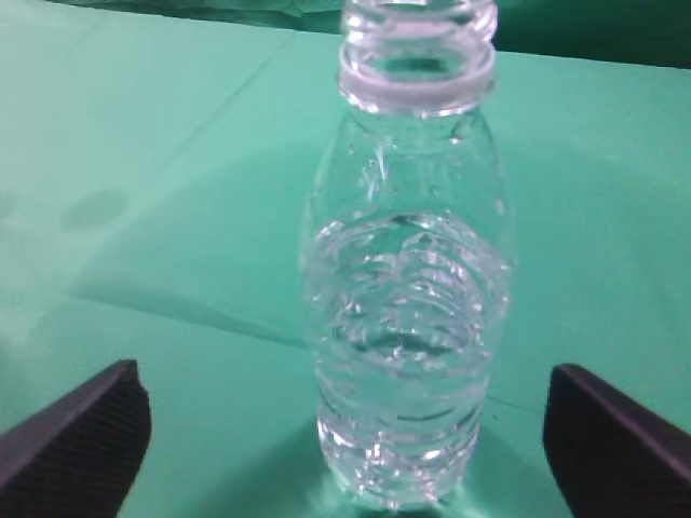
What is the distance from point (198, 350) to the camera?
10.38 inches

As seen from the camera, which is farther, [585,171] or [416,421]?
[585,171]

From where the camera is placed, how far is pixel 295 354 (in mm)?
257

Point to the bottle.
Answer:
(405, 281)

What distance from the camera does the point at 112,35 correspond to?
561 millimetres

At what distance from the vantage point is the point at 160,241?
12.84 inches

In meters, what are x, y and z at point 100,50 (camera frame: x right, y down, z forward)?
(-0.246, -0.189, 0.532)

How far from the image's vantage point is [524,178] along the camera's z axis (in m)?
0.348

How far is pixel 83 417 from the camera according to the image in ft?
0.298

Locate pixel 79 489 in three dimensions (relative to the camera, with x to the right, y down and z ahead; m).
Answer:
(-0.045, 0.042, 0.090)

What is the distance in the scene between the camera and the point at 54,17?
60.8cm

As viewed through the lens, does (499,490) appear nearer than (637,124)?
Yes

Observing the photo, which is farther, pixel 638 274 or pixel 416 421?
pixel 638 274

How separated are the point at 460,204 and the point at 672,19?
0.967ft

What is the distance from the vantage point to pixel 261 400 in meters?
0.240

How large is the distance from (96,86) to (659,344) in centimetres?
46.8

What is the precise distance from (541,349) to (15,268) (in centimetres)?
29.2

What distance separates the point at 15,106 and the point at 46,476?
0.459m
